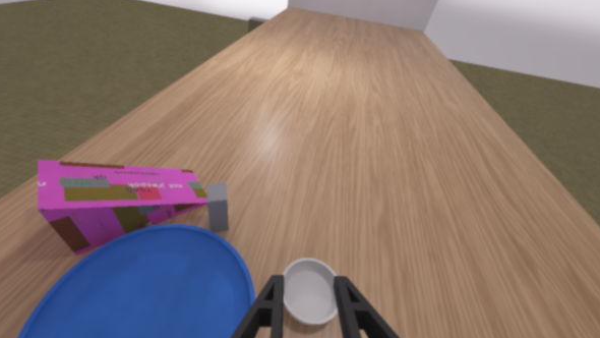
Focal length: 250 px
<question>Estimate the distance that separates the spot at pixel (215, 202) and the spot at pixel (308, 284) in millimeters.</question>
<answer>130</answer>
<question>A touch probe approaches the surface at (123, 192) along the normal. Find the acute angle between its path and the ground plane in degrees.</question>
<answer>62</answer>
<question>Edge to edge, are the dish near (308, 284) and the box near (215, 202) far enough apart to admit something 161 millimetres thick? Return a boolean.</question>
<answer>False</answer>
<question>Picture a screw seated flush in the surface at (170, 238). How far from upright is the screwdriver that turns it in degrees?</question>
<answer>25</answer>
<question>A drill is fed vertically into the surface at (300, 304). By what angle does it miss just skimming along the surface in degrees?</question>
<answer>90</answer>
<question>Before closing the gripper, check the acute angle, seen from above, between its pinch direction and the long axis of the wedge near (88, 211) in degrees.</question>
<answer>36</answer>
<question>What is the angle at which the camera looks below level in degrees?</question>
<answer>42</answer>
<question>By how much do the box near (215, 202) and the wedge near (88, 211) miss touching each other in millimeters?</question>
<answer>18</answer>
